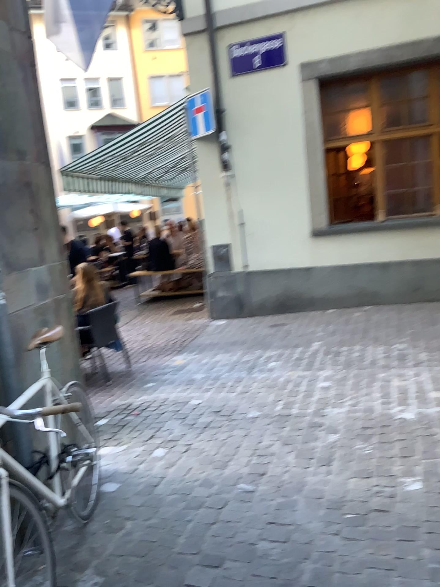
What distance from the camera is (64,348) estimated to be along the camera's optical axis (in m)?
2.68

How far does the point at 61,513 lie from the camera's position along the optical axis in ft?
7.87

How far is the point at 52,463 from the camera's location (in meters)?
2.16

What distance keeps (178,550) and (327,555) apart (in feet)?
2.00

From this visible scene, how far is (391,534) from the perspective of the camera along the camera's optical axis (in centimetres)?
202

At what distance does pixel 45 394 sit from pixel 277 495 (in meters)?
1.23

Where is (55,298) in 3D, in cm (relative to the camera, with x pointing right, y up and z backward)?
(-89, -6, -264)

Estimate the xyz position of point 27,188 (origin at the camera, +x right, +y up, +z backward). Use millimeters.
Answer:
(-954, 493, -2428)

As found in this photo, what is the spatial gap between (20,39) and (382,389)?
3214mm

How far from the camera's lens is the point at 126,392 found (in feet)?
15.0

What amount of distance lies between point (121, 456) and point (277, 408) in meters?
1.17

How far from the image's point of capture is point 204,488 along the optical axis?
8.40 feet

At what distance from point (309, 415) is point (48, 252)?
2.02 metres

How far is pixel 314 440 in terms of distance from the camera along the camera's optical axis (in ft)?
9.75

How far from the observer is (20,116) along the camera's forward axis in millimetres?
2395

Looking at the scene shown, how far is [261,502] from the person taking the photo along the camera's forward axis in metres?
2.38

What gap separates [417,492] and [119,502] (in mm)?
1463

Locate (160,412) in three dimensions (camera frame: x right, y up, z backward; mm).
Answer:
(-459, -985, -3822)
